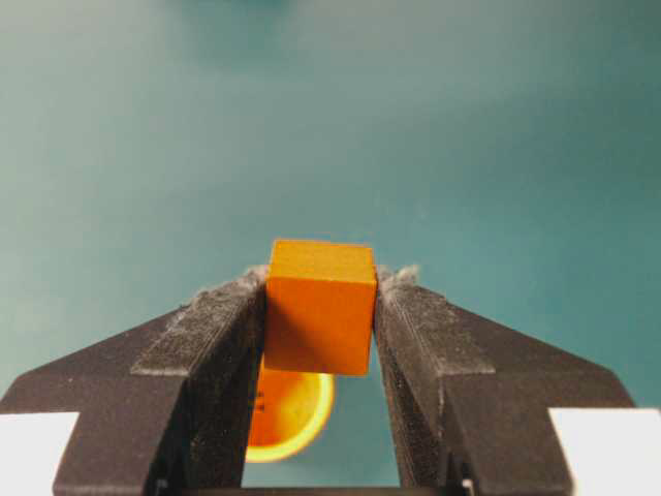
Question: Looking at this photo, what's the depth of the spot at pixel (355, 208)?
Options: 20.3 centimetres | 38.6 centimetres | 5.6 centimetres | 10.6 centimetres
Answer: 38.6 centimetres

Question: Which is farther out, the spot at pixel (183, 57) or the spot at pixel (107, 398)?
Options: the spot at pixel (107, 398) | the spot at pixel (183, 57)
Answer: the spot at pixel (183, 57)

Question: Who's closer to the camera, the spot at pixel (486, 61) or the spot at pixel (25, 289)?
Options: the spot at pixel (486, 61) | the spot at pixel (25, 289)
Answer: the spot at pixel (25, 289)

Question: Let me know the depth of the spot at pixel (185, 220).
Options: 73.8 centimetres | 37.5 centimetres
Answer: 37.5 centimetres

Question: the depth at the spot at pixel (131, 136)?
Options: 21.0 centimetres | 38.9 centimetres
Answer: 38.9 centimetres

Question: Straight-line distance, the spot at pixel (486, 61) to the spot at pixel (131, 136)?
Options: 22.6 centimetres | 10.4 centimetres
Answer: 22.6 centimetres

